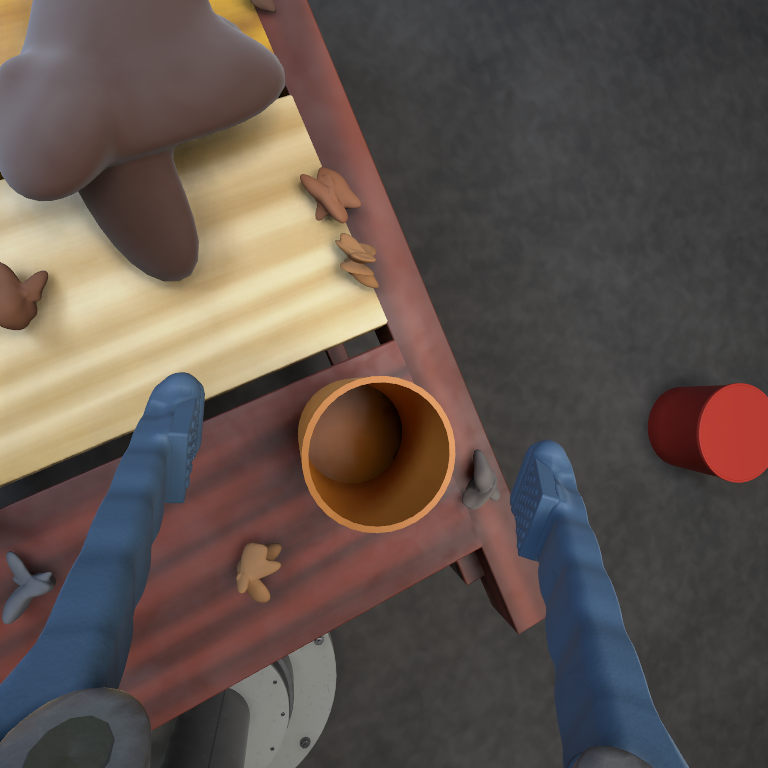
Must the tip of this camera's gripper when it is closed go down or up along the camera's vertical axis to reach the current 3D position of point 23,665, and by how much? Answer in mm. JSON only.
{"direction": "down", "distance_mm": 18}

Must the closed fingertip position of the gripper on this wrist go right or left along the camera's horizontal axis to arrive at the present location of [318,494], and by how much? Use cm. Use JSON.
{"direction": "left", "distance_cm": 3.2}

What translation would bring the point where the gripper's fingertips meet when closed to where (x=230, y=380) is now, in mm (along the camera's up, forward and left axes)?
(26, 203, 125)

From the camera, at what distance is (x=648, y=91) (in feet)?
4.31

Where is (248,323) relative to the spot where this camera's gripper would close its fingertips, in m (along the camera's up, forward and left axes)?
(0.076, 0.206, 0.111)

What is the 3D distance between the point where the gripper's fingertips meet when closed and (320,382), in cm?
22.6

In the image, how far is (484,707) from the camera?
3.936 ft

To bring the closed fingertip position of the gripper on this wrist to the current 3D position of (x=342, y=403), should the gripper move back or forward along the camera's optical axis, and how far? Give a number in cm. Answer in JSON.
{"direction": "forward", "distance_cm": 21.4}

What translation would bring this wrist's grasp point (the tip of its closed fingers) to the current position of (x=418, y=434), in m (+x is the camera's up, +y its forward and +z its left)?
(-0.017, 0.175, -0.035)

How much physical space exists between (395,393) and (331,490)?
90 mm

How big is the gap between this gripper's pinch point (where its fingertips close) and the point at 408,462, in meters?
0.19

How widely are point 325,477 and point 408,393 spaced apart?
124 millimetres

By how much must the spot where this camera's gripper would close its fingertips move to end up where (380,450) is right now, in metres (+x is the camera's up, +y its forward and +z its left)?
(-0.037, 0.221, -0.004)

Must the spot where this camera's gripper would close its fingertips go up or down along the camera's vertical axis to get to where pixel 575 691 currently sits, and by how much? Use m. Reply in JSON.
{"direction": "down", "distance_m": 0.040}

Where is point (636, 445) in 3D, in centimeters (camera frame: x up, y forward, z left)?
(-18.3, 130.3, -75.2)

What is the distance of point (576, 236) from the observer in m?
1.26

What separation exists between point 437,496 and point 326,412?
0.14 metres

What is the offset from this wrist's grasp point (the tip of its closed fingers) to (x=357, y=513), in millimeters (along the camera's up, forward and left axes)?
(-64, 120, 11)

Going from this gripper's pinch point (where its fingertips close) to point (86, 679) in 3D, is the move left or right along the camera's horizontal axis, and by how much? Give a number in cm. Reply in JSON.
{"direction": "left", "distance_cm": 3.7}

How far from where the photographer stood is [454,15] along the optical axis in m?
1.19
